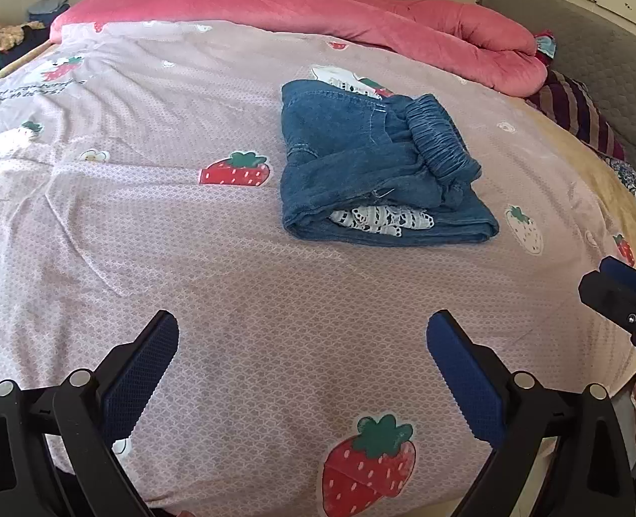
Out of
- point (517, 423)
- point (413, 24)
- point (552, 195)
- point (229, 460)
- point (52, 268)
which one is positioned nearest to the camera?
point (517, 423)

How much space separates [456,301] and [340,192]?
11.3cm

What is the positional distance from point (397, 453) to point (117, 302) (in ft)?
0.61

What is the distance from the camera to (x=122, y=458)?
0.375 ft

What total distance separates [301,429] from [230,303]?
8.4 centimetres

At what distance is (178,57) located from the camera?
38.9cm

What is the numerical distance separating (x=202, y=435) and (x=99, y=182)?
0.22 meters

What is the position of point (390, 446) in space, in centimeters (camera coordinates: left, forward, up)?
(-4.1, 14.4, -10.3)

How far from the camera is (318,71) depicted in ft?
1.36

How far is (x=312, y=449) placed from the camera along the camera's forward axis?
0.454ft

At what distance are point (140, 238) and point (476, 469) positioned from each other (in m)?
0.27

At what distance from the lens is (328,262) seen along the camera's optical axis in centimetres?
21.1

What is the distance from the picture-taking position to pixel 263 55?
431 mm

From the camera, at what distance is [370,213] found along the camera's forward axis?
0.22 m

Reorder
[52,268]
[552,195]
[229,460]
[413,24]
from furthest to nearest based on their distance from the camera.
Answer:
[413,24]
[552,195]
[52,268]
[229,460]

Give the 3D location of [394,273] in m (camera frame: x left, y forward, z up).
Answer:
(-0.054, 0.215, -0.011)

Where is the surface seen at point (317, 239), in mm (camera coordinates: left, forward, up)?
(0, 219, 14)

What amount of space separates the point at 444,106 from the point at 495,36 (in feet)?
2.36

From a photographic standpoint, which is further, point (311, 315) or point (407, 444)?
point (311, 315)

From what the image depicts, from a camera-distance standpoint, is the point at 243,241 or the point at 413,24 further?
the point at 413,24

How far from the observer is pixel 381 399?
0.16 meters

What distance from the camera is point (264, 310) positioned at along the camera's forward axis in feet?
0.59
